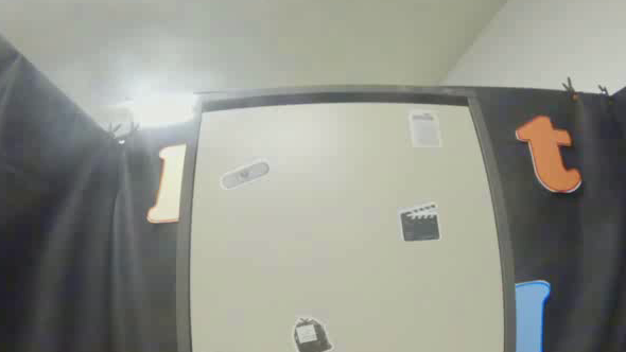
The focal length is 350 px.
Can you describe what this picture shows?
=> A pale panel in a dark frame with several stickers or cutouts on it stands between black curtains, with colorful letters on either side.
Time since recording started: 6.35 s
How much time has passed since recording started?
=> 6.35 s
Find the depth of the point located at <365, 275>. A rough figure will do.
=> Approximately 14 inches.
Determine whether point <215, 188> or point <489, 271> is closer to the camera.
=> Point <489, 271>, it seems.
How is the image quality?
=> The image is somewhat blurry, with a bright glare near the upper left.
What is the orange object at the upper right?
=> A letter t
